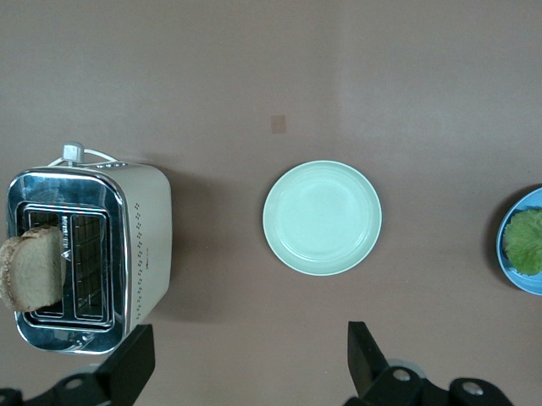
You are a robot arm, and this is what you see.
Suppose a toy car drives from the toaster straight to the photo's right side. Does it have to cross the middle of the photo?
yes
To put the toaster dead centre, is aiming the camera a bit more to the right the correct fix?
no
